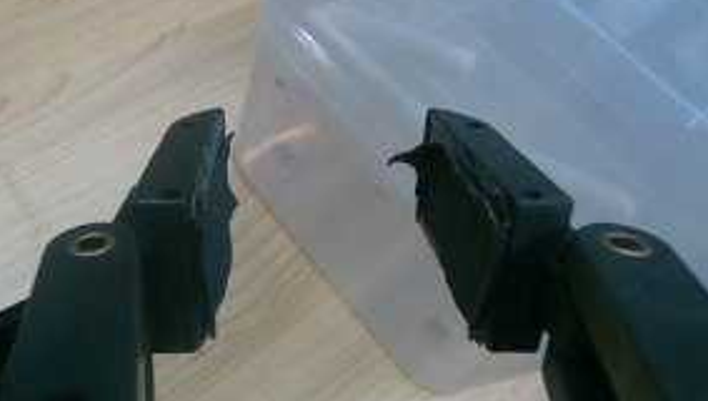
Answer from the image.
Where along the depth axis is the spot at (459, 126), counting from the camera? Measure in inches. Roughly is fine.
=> ~4 in
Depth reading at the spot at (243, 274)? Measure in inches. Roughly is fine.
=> ~10 in
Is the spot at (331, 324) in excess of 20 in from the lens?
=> no
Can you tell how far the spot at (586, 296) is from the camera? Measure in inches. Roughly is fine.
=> ~3 in
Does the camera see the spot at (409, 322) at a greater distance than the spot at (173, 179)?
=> yes
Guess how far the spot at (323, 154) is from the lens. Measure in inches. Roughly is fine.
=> ~9 in
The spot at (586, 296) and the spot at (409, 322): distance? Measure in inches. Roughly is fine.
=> ~7 in
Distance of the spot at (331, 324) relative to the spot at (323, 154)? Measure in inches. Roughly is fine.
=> ~4 in
